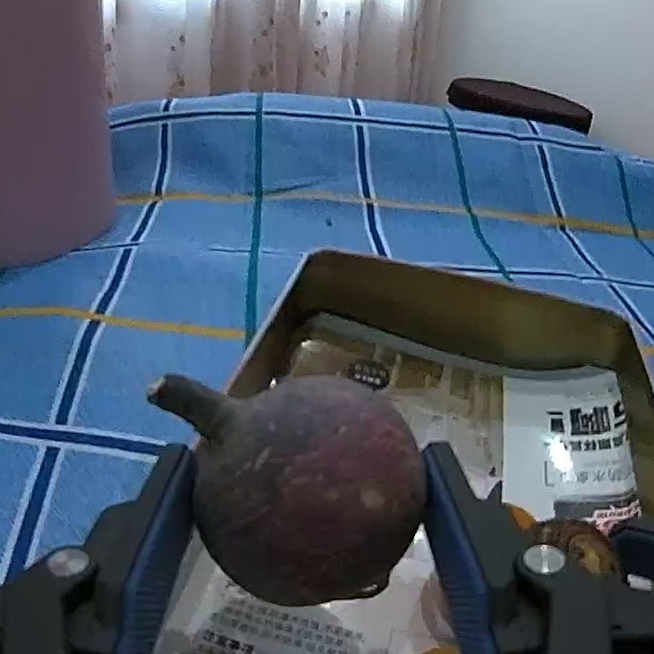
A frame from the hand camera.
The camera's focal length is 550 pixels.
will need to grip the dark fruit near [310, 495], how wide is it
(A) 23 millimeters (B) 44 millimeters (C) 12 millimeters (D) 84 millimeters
(B)

